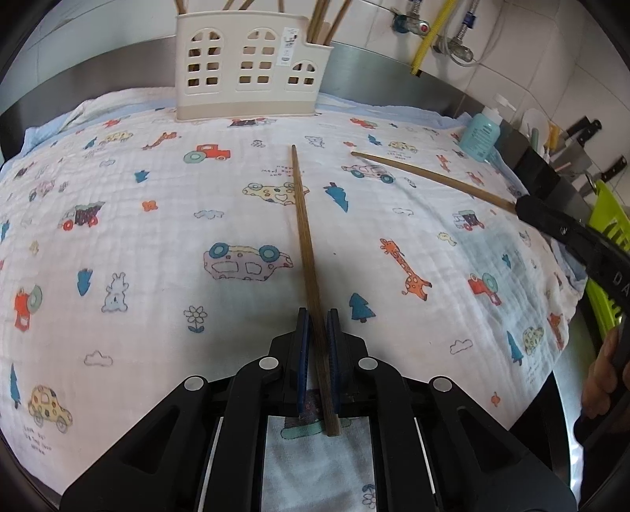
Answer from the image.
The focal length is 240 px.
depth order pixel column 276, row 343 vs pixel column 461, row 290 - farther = Pixel column 461, row 290
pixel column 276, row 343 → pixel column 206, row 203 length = 0.118 m
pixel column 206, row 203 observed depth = 0.161 m
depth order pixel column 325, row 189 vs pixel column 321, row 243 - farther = Pixel column 325, row 189
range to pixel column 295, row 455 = 0.083 m
